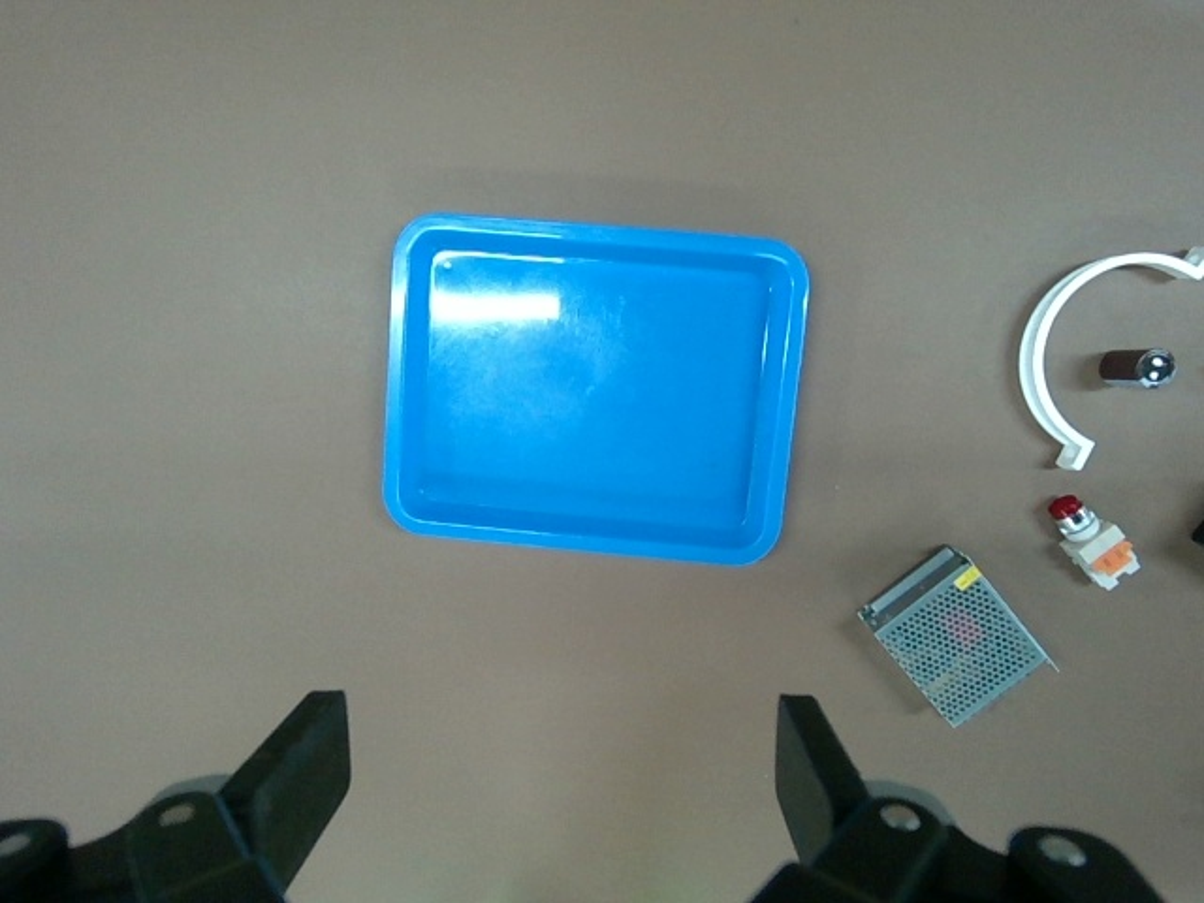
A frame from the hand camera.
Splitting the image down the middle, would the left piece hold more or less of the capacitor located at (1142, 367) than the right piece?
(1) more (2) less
2
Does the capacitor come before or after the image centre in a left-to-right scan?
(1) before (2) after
2
